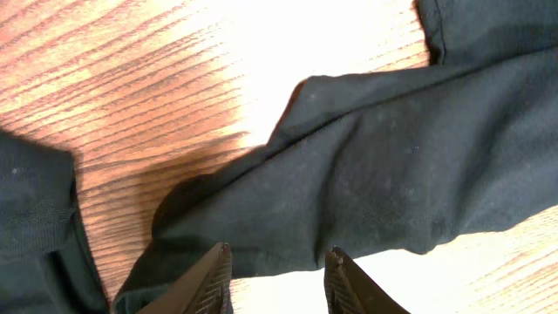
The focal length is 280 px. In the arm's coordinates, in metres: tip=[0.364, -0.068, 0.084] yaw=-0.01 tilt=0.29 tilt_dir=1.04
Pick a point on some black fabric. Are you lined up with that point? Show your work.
Black fabric: at (49, 277)
Where the gripper would land: (259, 186)
Error right in the picture ≈ -0.124 m
Error up in the picture ≈ -0.051 m
Picture right, in the arm's axes = (cos(yaw), sin(yaw)) = (cos(-0.01), sin(-0.01)) = (1.000, -0.010)
Picture up, in the arm's axes = (-sin(yaw), cos(yaw)) = (0.010, 1.000)
Move = error right · picture right + error up · picture up = -0.124 · (1.000, -0.010) + (-0.051) · (0.010, 1.000) = (-0.125, -0.050) m
Target = tip + move = (0.364, -0.068) + (-0.125, -0.050) = (0.239, -0.118) m
Distance to move = √((-0.125)² + (-0.050)²) = 0.135 m
Lined up (within 0.02 m)? 0.135 ≥ 0.02, so no
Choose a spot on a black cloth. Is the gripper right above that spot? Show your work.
Black cloth: at (407, 160)
Where the gripper would land: (259, 186)
Error right in the picture ≈ 0.088 m
Error up in the picture ≈ 0.018 m
Picture right, in the arm's axes = (cos(yaw), sin(yaw)) = (cos(-0.01), sin(-0.01)) = (1.000, -0.010)
Picture up, in the arm's axes = (-sin(yaw), cos(yaw)) = (0.010, 1.000)
Move = error right · picture right + error up · picture up = 0.088 · (1.000, -0.010) + 0.018 · (0.010, 1.000) = (0.088, 0.017) m
Target = tip + move = (0.364, -0.068) + (0.088, 0.017) = (0.452, -0.051) m
Distance to move = √(0.088² + 0.017²) = 0.090 m
Lined up (within 0.02 m)? 0.090 ≥ 0.02, so no
